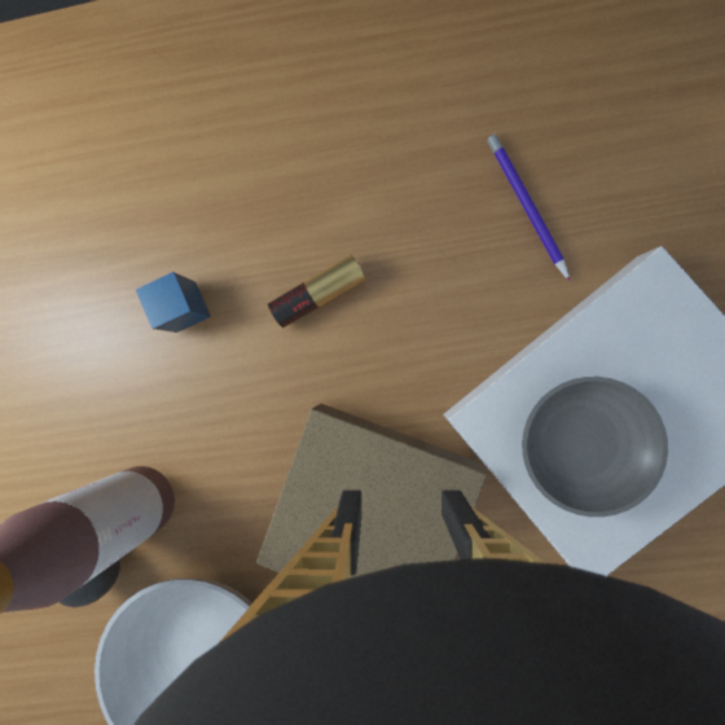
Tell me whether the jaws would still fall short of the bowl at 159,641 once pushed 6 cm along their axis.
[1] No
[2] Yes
[2]
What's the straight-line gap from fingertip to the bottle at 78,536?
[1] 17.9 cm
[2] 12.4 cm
[1]
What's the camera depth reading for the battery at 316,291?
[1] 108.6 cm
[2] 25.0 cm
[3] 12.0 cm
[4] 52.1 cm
[2]
